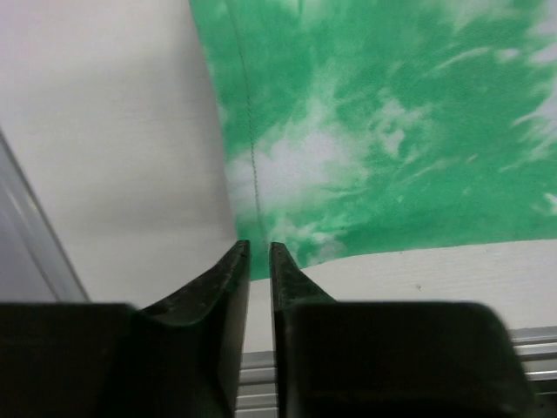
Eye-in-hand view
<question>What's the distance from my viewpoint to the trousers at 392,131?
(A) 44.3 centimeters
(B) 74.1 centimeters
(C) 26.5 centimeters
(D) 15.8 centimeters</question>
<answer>D</answer>
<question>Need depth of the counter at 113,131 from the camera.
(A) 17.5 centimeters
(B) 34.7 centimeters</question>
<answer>A</answer>
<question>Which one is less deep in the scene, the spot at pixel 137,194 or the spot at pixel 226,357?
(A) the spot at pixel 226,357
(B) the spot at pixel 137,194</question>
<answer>A</answer>
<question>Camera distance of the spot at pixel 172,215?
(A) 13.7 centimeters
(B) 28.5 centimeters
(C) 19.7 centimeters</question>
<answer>C</answer>
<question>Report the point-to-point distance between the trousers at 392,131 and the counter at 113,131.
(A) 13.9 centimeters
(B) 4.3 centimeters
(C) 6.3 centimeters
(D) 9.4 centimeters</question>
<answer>A</answer>
